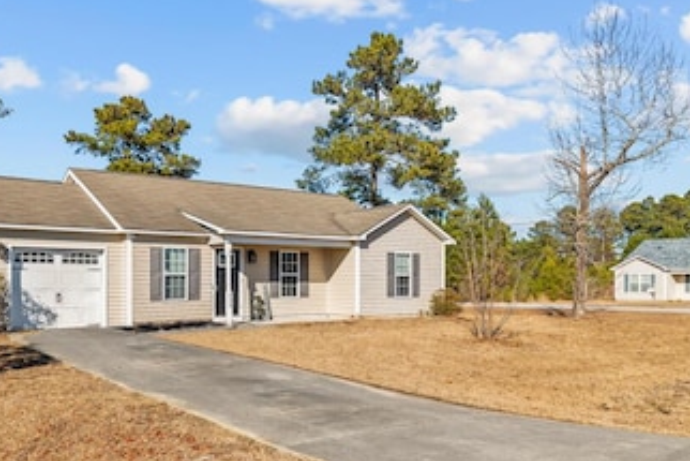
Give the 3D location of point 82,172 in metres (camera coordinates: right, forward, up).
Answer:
(-7.91, 19.23, 1.74)

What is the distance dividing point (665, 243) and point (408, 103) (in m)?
27.1

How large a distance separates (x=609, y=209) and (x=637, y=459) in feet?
96.0

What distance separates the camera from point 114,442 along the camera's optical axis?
610cm

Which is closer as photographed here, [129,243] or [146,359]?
[146,359]

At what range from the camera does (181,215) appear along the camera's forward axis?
1895 cm

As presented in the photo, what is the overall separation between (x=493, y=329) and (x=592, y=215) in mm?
14135

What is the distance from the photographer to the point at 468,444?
6.72 m

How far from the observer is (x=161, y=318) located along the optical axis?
17338 millimetres

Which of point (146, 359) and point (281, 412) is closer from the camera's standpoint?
point (281, 412)

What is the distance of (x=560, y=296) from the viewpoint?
145ft

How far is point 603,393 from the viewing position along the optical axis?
434 inches

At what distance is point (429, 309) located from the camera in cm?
2362

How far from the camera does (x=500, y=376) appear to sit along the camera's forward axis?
1219cm

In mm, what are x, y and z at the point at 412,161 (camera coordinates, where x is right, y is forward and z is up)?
(3190, 34805, 3366)

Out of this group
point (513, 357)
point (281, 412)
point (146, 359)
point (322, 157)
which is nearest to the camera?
point (281, 412)

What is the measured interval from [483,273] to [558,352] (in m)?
2.65

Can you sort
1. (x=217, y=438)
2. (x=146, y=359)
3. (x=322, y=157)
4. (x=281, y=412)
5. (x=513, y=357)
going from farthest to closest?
(x=322, y=157) > (x=513, y=357) > (x=146, y=359) > (x=281, y=412) > (x=217, y=438)

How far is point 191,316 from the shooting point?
59.2 ft

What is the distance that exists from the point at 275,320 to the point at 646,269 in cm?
3805

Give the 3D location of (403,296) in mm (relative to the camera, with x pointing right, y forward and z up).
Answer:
(1891, 23131, -2315)

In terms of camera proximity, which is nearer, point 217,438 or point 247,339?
point 217,438

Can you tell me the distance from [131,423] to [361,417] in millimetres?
2662
